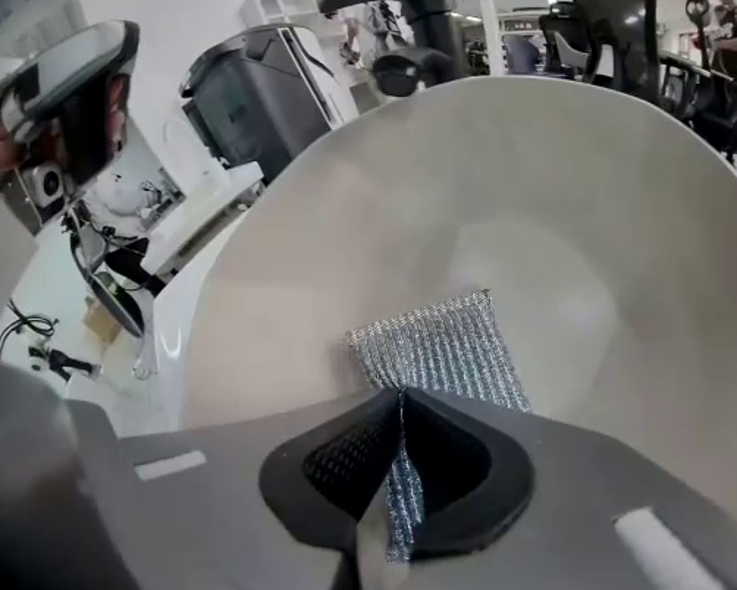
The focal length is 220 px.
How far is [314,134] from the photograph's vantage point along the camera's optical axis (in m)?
0.99

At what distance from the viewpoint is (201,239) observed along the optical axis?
66.2 cm

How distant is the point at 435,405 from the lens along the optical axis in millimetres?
72

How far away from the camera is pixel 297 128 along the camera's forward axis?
0.91m

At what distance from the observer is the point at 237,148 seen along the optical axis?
959 mm

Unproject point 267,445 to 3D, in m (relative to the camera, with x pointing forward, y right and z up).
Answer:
(0.060, -0.032, -0.045)

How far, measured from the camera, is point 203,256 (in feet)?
1.18

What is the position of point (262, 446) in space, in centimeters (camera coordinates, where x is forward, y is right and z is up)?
(5.9, -3.3, -4.6)

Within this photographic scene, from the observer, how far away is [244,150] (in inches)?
37.42

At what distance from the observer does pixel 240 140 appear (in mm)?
907

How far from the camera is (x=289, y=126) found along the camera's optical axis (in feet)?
2.91

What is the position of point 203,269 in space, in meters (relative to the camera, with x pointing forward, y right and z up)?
(0.333, -0.275, 0.038)
